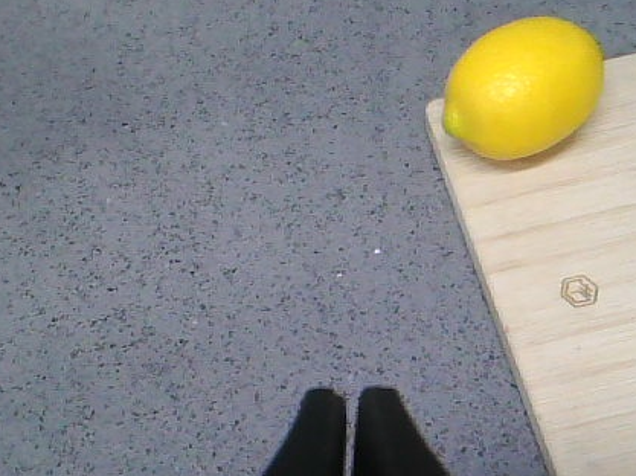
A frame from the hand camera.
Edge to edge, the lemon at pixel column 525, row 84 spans 3.0 inches.
